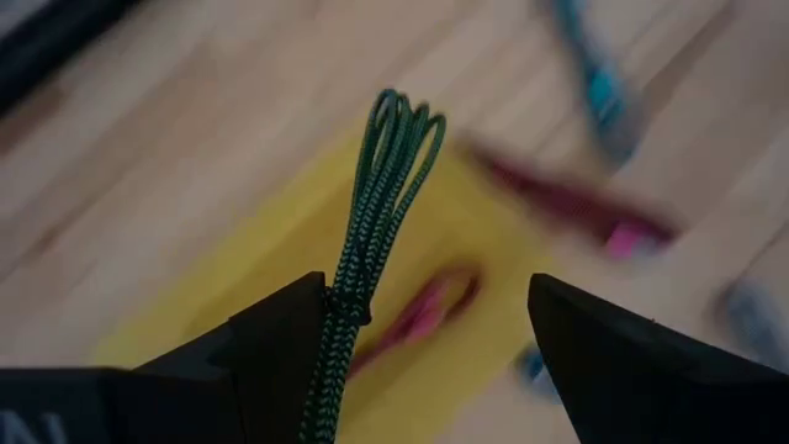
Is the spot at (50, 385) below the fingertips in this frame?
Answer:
yes
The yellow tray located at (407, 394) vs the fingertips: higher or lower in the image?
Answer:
lower
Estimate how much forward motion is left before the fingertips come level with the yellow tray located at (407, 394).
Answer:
3.7 in
